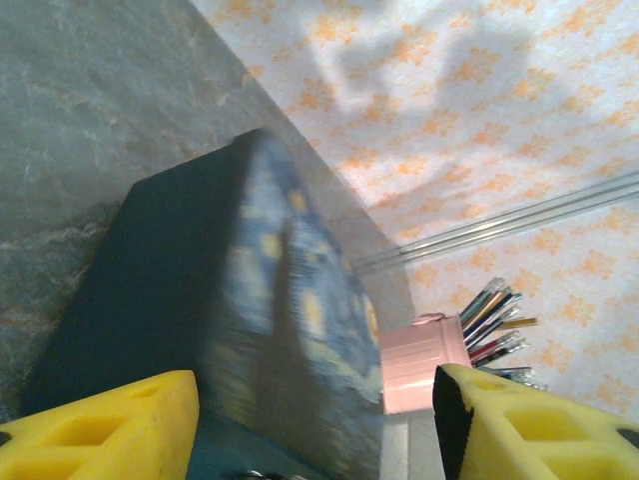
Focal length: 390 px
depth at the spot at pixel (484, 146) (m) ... 0.62
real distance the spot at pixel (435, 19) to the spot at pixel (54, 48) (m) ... 0.37
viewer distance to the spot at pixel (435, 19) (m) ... 0.42
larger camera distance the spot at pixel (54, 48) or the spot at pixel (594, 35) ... spot at pixel (594, 35)
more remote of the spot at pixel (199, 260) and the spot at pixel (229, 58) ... spot at pixel (229, 58)
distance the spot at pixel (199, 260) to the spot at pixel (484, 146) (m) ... 0.59
